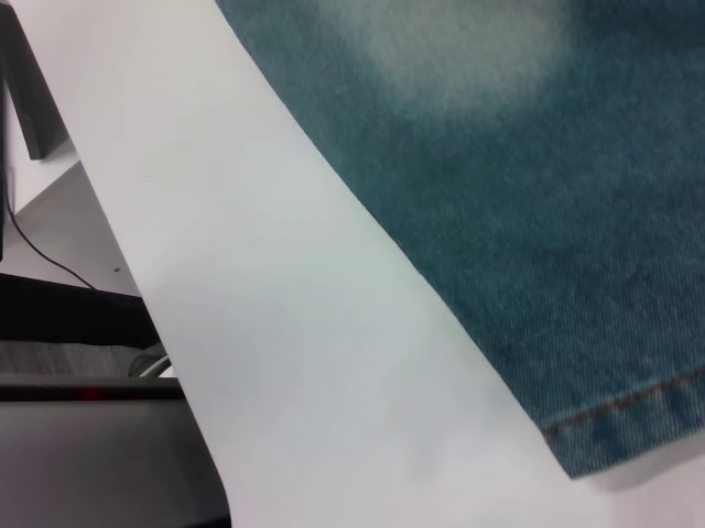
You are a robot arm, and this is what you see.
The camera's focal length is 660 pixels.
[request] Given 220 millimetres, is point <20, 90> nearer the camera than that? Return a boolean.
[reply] false
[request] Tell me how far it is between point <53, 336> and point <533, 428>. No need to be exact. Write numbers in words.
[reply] seven hundred twenty-three millimetres
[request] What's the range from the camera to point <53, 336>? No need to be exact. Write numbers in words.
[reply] eight hundred one millimetres
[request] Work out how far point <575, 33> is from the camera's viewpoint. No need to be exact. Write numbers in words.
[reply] two hundred nineteen millimetres
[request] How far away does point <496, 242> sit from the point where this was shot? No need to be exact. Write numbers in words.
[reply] two hundred twenty-one millimetres
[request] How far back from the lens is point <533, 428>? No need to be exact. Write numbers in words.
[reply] two hundred thirteen millimetres
